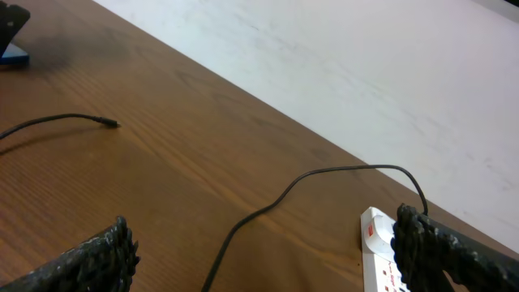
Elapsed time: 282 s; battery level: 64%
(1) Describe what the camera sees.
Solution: A brown wood-look tabletop sits against a pale wall, with black cables lying across it. A white object is partly visible at the lower right, and part of a blue and black object shows at the upper left. Dark, textured gripper fingers reach in at the bottom corners.
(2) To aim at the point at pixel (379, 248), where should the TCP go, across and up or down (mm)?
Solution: Adjust 155 mm to the right and 188 mm down.
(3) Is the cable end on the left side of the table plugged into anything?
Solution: No, its end is lying loose on the table.
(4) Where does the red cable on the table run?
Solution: The cables are black, not red.
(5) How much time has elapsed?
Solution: 282 s
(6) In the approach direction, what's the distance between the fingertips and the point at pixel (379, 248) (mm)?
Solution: 178 mm more.
